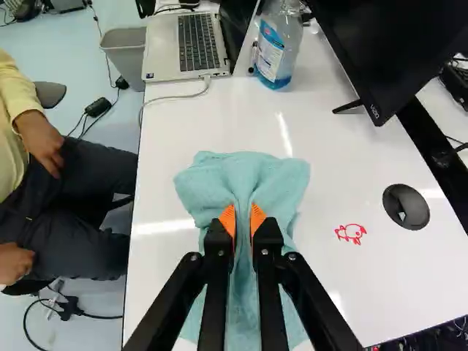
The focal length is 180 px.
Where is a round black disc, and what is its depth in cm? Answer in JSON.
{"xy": [405, 207], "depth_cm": 32.2}
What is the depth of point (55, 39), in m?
1.824
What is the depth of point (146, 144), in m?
0.365
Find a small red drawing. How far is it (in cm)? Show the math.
Pixel: (351, 234)
Opposite edges: (335, 227), (362, 236)
Apparent size = √((362 - 335)² + (236 - 227)²) = 28 px
True size ≈ 4.7 cm
Depth = focal length · true size / apparent size = 180 · 4.7 / 28 = 30.2 cm
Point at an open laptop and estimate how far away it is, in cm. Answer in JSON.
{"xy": [196, 42], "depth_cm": 49.1}
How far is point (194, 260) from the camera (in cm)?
12.0
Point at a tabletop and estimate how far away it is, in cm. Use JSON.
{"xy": [213, 121], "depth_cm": 39.4}
